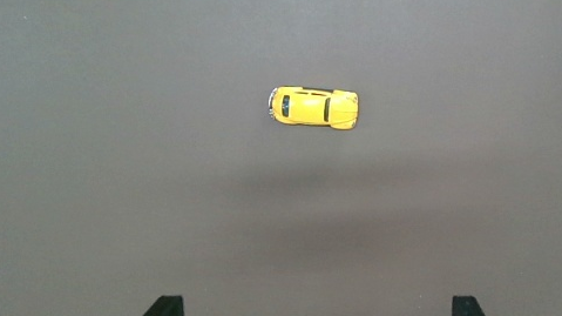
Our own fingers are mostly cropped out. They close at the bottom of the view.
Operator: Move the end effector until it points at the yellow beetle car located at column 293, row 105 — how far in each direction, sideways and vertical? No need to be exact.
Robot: 6 cm to the left; 6 cm up
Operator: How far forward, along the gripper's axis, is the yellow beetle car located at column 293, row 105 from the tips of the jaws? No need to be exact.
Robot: approximately 40 cm
